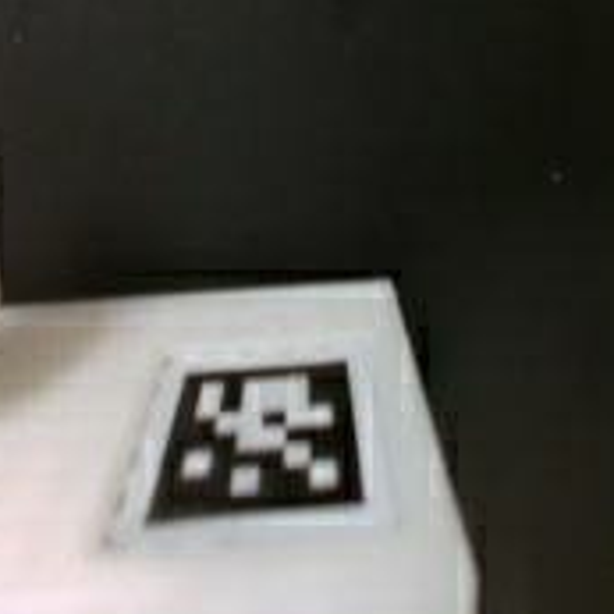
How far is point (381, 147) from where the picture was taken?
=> 9.0 cm
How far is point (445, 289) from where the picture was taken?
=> 9.4 cm
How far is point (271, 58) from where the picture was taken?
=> 8.7 cm
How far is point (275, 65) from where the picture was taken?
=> 8.7 cm
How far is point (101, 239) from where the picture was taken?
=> 9.0 cm
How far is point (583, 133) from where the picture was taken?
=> 9.1 cm
